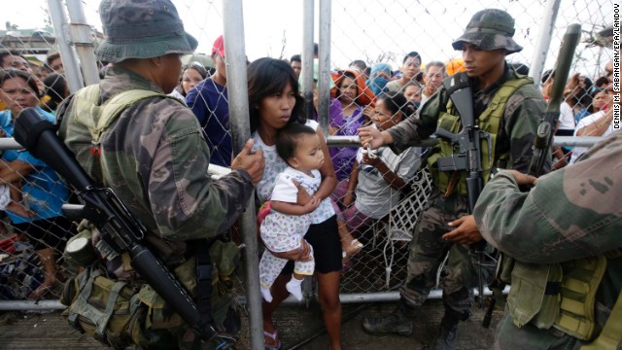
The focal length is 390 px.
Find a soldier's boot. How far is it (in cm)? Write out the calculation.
Pixel: (391, 322)
Opposite edges: (362, 328), (411, 317)
Apparent size = sqrt((411 - 362)^2 + (328 - 317)^2) = 50 px
True size: about 23.2 cm
Distance from the camera = focal length * true size / apparent size = 390 * 23.2 / 50 = 181.0 cm
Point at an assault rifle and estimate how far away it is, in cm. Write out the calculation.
Pixel: (467, 157)
Opposite edges: (458, 75), (483, 306)
Apparent size = sqrt((483 - 458)^2 + (306 - 75)^2) = 232 px
True size: about 86.1 cm
Distance from the camera = focal length * true size / apparent size = 390 * 86.1 / 232 = 144.7 cm
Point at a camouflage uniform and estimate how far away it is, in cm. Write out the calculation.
Pixel: (456, 203)
Opposite edges: (415, 304), (506, 65)
Apparent size = sqrt((506 - 415)^2 + (304 - 65)^2) = 256 px
True size: about 107.5 cm
Distance from the camera = focal length * true size / apparent size = 390 * 107.5 / 256 = 163.8 cm
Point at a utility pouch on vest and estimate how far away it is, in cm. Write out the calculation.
Pixel: (557, 295)
Opposite edges: (507, 300), (597, 290)
Apparent size = sqrt((597 - 507)^2 + (300 - 290)^2) = 91 px
True size: about 22.3 cm
Distance from the camera = focal length * true size / apparent size = 390 * 22.3 / 91 = 95.6 cm
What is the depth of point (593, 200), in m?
0.789
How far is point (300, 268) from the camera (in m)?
1.478
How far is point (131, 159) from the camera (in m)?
0.971
